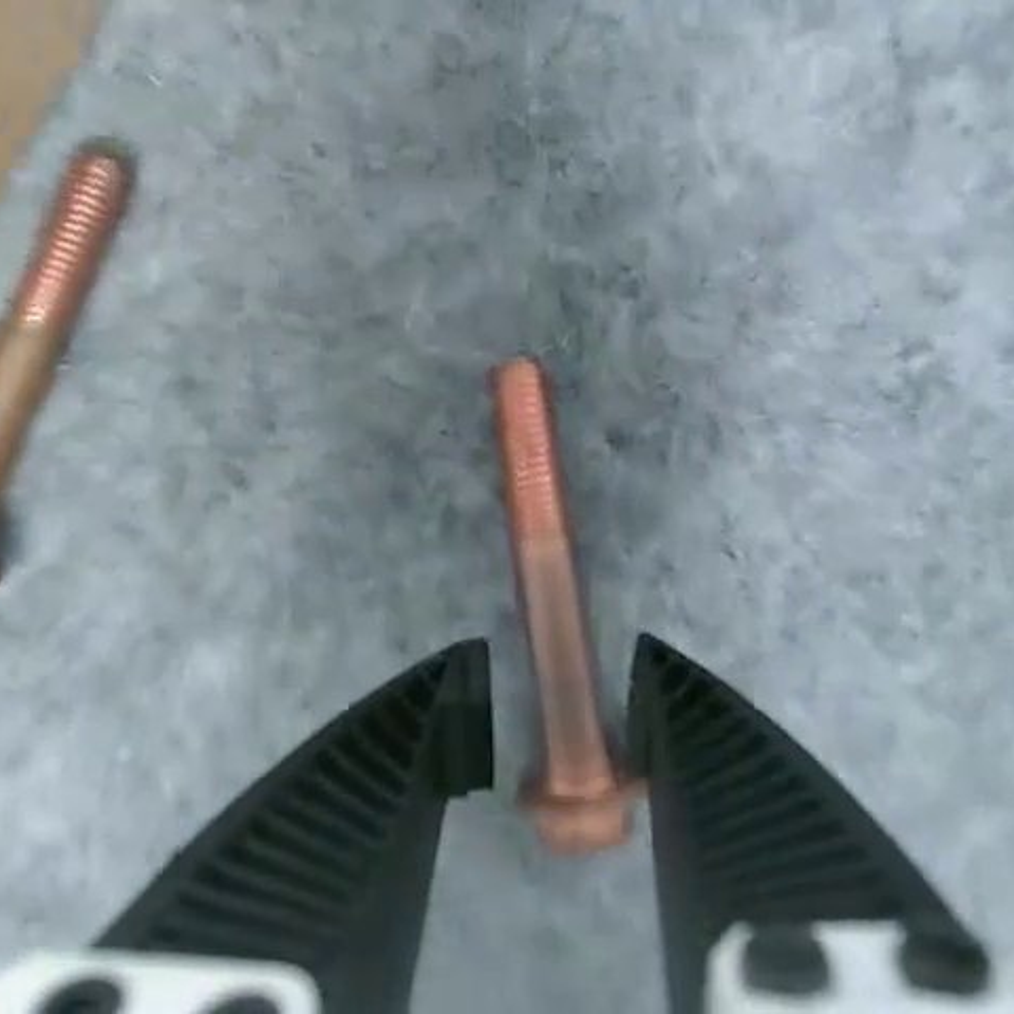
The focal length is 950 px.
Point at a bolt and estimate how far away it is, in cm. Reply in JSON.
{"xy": [539, 562], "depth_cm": 14.6}
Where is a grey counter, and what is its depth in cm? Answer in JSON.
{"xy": [892, 317], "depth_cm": 15.0}
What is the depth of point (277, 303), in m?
0.153
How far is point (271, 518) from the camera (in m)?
0.156
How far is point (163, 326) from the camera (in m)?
0.154
